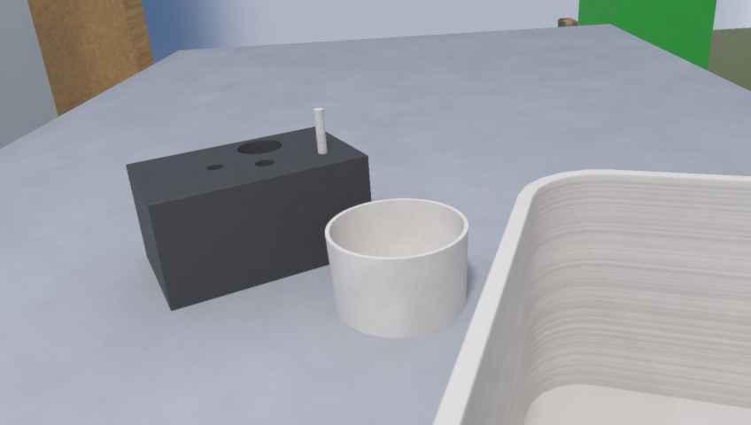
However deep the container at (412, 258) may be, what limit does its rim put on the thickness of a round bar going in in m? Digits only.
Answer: 0.059
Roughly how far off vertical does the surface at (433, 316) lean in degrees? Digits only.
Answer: 3
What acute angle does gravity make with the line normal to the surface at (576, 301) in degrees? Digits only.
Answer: 90
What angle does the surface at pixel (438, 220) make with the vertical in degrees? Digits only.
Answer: 2
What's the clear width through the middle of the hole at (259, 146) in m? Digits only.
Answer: 0.024
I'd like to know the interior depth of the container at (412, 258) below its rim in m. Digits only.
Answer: 0.030
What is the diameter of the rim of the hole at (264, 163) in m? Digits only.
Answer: 0.010
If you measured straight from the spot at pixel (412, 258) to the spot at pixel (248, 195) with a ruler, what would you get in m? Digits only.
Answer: 0.091
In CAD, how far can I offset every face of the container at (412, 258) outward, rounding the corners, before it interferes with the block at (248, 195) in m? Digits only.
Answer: 0.020
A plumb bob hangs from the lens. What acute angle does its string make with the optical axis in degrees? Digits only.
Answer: 67
